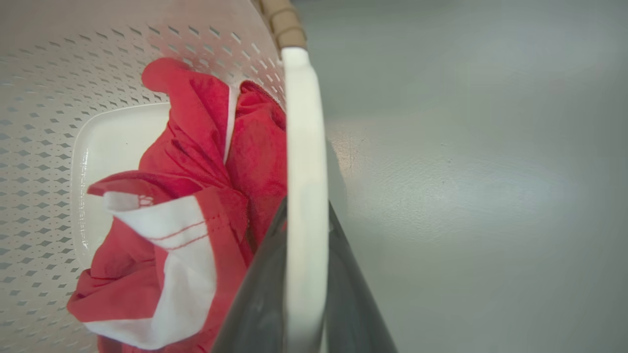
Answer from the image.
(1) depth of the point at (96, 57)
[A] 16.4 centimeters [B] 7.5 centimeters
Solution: A
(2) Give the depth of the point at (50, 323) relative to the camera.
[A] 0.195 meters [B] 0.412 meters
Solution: A
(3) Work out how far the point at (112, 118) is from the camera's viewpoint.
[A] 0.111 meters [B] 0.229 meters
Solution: B
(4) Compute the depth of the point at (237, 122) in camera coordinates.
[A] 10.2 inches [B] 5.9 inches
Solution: B
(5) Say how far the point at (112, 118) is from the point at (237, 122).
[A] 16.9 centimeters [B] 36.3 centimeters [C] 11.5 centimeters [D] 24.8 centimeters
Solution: A
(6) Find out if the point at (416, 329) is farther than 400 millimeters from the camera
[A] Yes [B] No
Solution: B
